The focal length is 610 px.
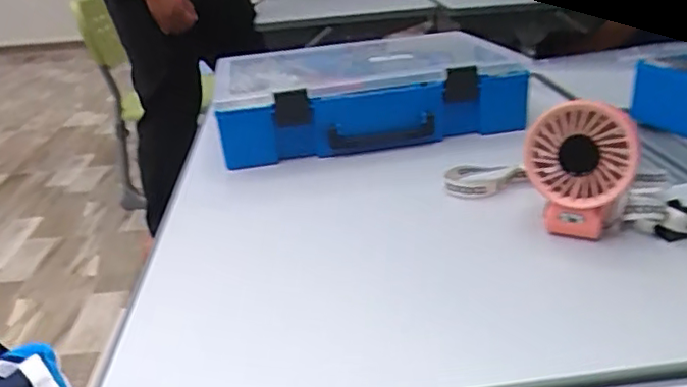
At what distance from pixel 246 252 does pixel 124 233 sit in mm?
1274

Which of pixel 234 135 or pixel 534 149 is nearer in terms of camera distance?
pixel 534 149

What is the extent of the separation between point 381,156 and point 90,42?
1.62 m

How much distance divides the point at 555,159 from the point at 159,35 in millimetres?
1250

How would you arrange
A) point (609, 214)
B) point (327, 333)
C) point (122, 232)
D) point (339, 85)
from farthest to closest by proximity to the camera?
point (122, 232) → point (327, 333) → point (339, 85) → point (609, 214)

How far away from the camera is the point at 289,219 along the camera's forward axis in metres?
0.69

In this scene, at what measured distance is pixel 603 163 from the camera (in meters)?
0.46

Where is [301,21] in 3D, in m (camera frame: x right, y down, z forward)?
(-0.106, -0.432, 1.534)

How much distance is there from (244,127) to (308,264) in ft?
0.60

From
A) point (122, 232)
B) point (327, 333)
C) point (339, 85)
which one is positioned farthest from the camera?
point (122, 232)

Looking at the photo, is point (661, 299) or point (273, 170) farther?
point (273, 170)

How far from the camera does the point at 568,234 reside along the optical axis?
0.48 m

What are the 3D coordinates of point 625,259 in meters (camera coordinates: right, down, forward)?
(0.224, 0.052, 0.485)

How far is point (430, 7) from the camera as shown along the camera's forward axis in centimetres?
160.1

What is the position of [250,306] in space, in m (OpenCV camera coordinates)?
(-0.127, 0.153, 0.827)

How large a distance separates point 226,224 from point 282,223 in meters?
0.07

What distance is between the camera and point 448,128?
0.70 m

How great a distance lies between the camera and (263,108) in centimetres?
65.7

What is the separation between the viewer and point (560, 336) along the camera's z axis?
59.4cm

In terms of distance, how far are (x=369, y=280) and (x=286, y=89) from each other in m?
0.25

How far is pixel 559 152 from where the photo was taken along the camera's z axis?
0.46 m

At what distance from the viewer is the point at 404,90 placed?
0.68 metres
